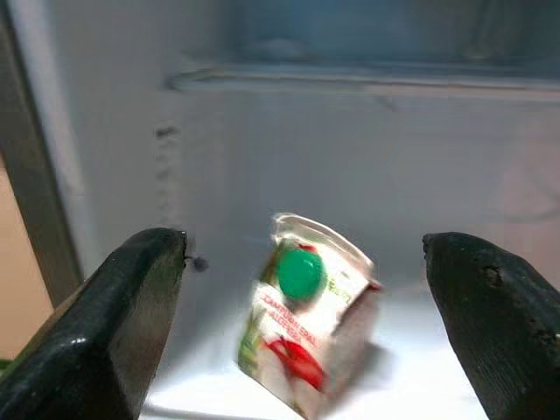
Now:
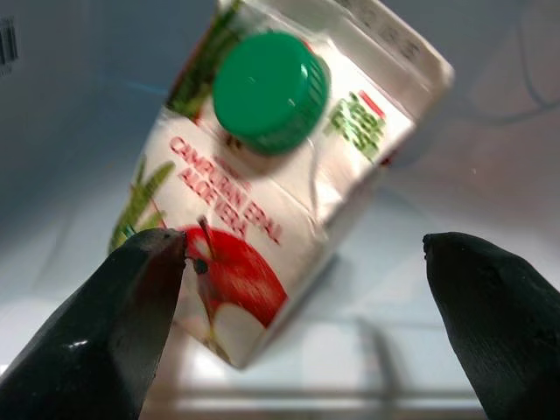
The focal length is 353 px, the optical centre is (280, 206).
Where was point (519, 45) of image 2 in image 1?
[494, 168]
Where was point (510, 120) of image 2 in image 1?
[516, 216]
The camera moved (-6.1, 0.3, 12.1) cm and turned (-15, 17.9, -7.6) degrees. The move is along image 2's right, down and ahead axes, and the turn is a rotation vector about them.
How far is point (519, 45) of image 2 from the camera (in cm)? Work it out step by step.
In image 1: (494, 168)
Lens distortion: small
With the camera's turn undone = (494, 168) rotated by (15, -17.9, 7.6) degrees = (379, 101)
Disparity in x = 379 − 519 = -140 px
Pixels from centre = 379 − 280 = 99 px
Depth = (focal length × move right − pixels from centre × move ahead) ÷ disparity = (353 × (-6.1) − 99 × 12.1) ÷ (-140) = (-2153.3 − 1197.9) ÷ (-140) = -3351.2 ÷ (-140) = 23.9 cm
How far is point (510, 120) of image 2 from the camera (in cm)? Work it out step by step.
In image 1: (516, 216)
Lens distortion: small
With the camera's turn undone = (516, 216) rotated by (15, -17.9, 7.6) degrees = (385, 148)
Disparity in x = 385 − 510 = -125 px
Pixels from centre = 385 − 280 = 105 px
Depth = (focal length × move right − pixels from centre × move ahead) ÷ disparity = (353 × (-6.1) − 105 × 12.1) ÷ (-125) = (-2153.3 − 1270.5) ÷ (-125) = -3423.8 ÷ (-125) = 27.4 cm
